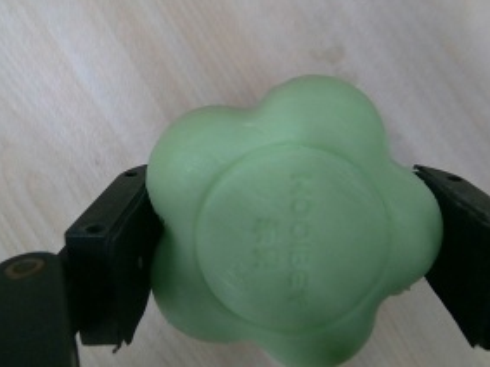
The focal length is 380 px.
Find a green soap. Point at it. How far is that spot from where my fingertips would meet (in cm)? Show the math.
Where the fingertips would meet: at (278, 188), depth ≈ 11.2 cm
Green soap: at (303, 224), depth ≈ 6.7 cm
Ahead = object depth - fingertip depth = 6.7 - 11.2 = -4.5 cm
Right of the fingertips ≈ 0.1 cm
Down from the fingertips ≈ 0.3 cm
Straight-line distance = sqrt(ahead^2 + right^2 + down^2) = sqrt((-4.5)^2 + 0.1^2 + 0.3^2) = 4.5 cm
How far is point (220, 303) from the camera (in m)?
0.074
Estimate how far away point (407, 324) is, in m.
0.142
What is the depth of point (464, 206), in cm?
7.8
